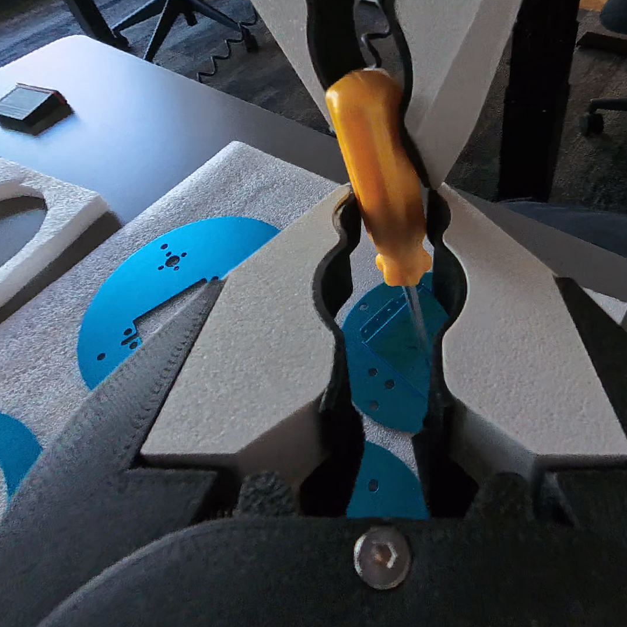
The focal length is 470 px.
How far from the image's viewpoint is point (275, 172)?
12.31 inches

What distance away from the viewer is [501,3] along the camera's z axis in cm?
6.8

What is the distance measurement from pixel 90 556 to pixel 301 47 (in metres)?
0.09

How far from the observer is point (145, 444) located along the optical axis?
75mm

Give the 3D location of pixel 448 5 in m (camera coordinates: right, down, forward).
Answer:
(0.024, -0.054, 0.071)

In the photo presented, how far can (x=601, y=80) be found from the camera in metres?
1.26

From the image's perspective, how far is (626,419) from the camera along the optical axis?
0.07m

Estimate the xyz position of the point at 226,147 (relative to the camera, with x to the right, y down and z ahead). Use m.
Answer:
(-0.059, -0.126, 0.342)

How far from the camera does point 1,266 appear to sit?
0.31 meters

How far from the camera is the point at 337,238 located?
0.11 m

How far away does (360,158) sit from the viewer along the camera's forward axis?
10.4cm

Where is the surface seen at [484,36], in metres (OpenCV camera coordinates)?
(0.031, -0.051, 0.074)

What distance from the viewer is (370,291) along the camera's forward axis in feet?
0.79
